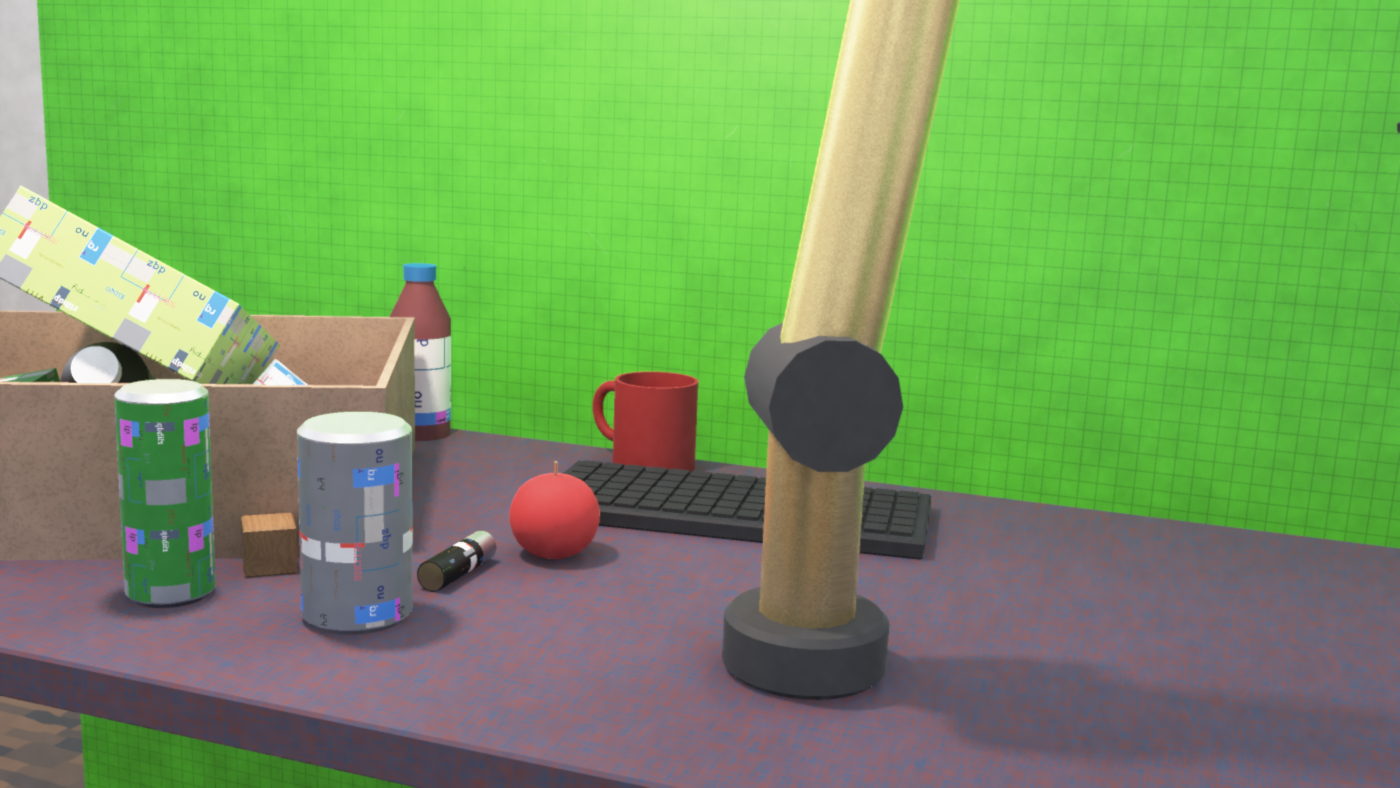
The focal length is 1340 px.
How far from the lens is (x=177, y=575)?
81.4 cm

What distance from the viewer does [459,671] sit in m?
0.746

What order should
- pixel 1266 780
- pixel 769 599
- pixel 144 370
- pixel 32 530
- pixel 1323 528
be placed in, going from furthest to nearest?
pixel 1323 528 → pixel 144 370 → pixel 32 530 → pixel 769 599 → pixel 1266 780

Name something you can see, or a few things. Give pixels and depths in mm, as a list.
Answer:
- box (129, 295): 911 mm
- block (269, 545): 875 mm

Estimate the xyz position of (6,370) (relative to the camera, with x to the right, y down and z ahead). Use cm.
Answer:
(-59.5, -2.0, 114.5)

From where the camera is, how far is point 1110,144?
1246mm

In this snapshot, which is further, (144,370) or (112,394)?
(144,370)

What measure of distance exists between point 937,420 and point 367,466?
28.43 inches

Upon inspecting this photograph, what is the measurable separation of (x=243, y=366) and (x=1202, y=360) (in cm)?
85.5

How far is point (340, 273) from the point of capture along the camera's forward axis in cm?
154.0

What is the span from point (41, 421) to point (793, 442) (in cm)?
51.0

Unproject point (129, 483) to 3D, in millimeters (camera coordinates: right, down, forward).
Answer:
(-342, 54, 801)

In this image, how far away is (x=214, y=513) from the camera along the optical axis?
2.961 ft

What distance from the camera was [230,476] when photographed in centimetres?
89.9

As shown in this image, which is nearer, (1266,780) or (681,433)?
(1266,780)

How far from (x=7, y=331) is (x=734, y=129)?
2.288 feet

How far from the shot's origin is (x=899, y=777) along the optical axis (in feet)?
2.124

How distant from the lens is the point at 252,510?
35.66 inches
